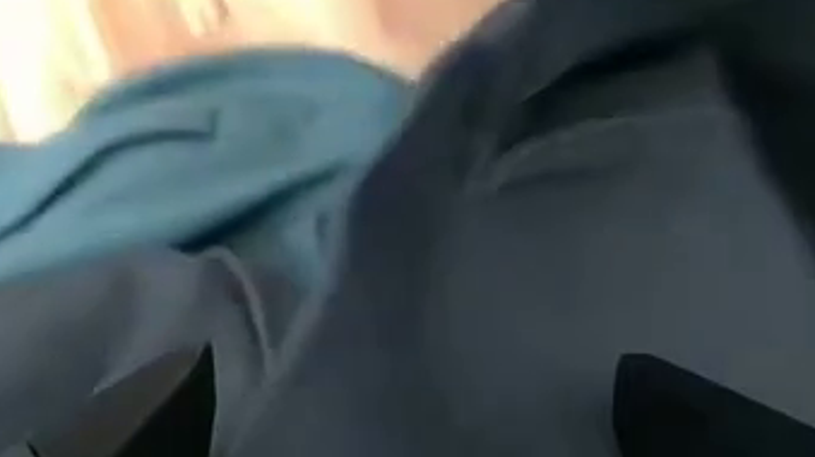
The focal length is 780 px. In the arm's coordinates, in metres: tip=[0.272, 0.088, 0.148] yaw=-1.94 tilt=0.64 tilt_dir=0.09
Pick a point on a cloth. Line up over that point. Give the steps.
Cloth: at (212, 155)
Where the gripper would land: (528, 395)
Error right in the image ≈ -0.074 m
Error up in the image ≈ 0.064 m
Image right, in the arm's axes = (cos(yaw), sin(yaw)) = (cos(-1.94), sin(-1.94)) = (-0.361, -0.933)
Image up, in the arm's axes = (-sin(yaw), cos(yaw)) = (0.933, -0.361)
Move = error right × image right + error up × image up = -0.074 × (-0.361, -0.933) + 0.064 × (0.933, -0.361) = (0.086, 0.046) m
New position = tip + move = (0.272, 0.088) + (0.086, 0.046) = (0.358, 0.134) m
Distance to move = √(0.086² + 0.046²) = 0.098 m
Lined up already (within 0.02 m)? 0.098 ≥ 0.02, so no
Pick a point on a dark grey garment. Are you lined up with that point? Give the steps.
Dark grey garment: at (746, 167)
Where the gripper would land: (528, 395)
Error right in the image ≈ 0.052 m
Error up in the image ≈ 0.040 m
Image right, in the arm's axes = (cos(yaw), sin(yaw)) = (cos(-1.94), sin(-1.94)) = (-0.361, -0.933)
Image up, in the arm's axes = (-sin(yaw), cos(yaw)) = (0.933, -0.361)
Move = error right × image right + error up × image up = 0.052 × (-0.361, -0.933) + 0.040 × (0.933, -0.361) = (0.019, -0.063) m
New position = tip + move = (0.272, 0.088) + (0.019, -0.063) = (0.291, 0.025) m
Distance to move = √(0.019² + (-0.063)²) = 0.066 m
Lined up (within 0.02 m)? 0.066 ≥ 0.02, so no
